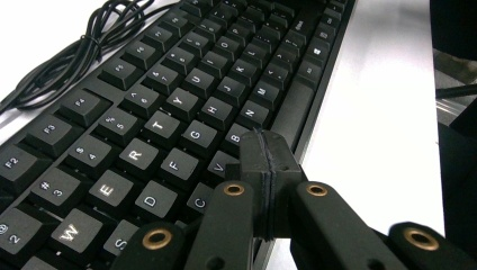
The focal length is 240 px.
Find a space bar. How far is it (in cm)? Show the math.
Position in the image: (287, 126)
Opposite edges: (281, 109), (305, 120)
Apparent size = √((305 - 281)² + (120 - 109)²) = 26 px
True size ≈ 1.6 cm
Distance = focal length · true size / apparent size = 240 · 1.6 / 26 = 14.8 cm
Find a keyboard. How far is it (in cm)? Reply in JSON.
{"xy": [113, 163], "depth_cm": 11.2}
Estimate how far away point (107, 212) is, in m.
0.101
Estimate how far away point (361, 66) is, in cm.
20.5
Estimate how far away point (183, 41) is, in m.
0.156
